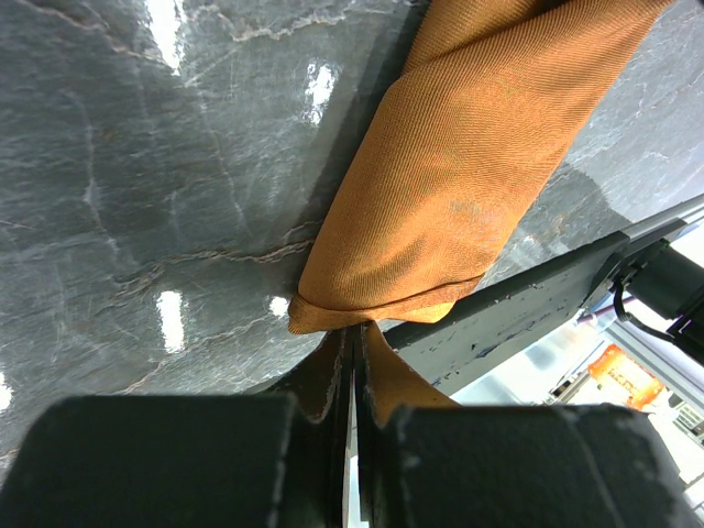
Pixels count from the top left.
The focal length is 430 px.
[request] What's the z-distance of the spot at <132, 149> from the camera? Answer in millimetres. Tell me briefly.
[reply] It's about 76 millimetres away.
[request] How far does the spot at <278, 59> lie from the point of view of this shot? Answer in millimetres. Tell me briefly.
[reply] Close to 81 millimetres.
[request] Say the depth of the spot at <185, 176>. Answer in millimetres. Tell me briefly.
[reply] Its depth is about 86 millimetres.
